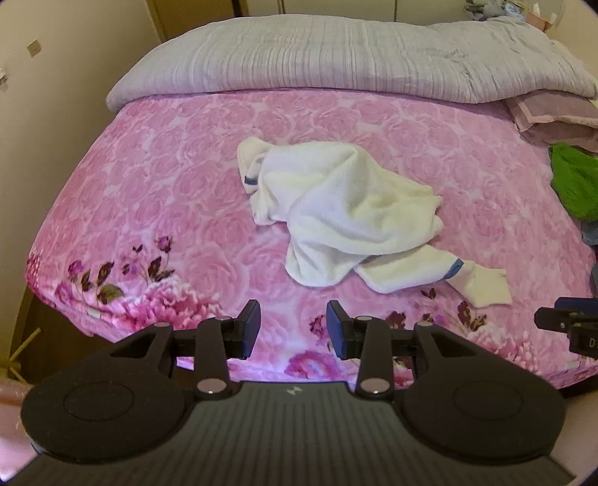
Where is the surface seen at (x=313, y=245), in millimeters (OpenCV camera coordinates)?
(33, 9, 482)

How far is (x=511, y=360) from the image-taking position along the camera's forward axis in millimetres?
377

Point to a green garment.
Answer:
(575, 183)

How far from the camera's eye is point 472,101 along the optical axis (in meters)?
0.714

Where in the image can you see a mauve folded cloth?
(552, 112)

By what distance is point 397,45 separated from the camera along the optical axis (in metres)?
0.792

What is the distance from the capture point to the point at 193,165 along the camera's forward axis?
0.705 metres

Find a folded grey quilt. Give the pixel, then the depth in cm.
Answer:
(336,55), 75.6 cm

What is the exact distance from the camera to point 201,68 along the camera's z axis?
826 millimetres

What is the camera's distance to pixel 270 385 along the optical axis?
0.209 feet

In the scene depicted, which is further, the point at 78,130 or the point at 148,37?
the point at 148,37

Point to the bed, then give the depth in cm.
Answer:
(157, 195), 65.7 cm

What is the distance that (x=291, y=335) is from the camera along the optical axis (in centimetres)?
45.8

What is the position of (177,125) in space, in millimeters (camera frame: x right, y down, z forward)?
(-385, -381, 813)

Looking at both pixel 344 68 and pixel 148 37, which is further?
pixel 148 37

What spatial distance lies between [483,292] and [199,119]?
3.009ft

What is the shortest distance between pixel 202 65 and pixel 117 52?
54.25 inches

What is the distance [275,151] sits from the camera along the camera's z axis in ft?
1.756

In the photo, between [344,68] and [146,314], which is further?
[344,68]

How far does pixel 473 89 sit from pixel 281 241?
80.8 centimetres

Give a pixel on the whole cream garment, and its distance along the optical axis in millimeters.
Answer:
[347,209], 457 millimeters
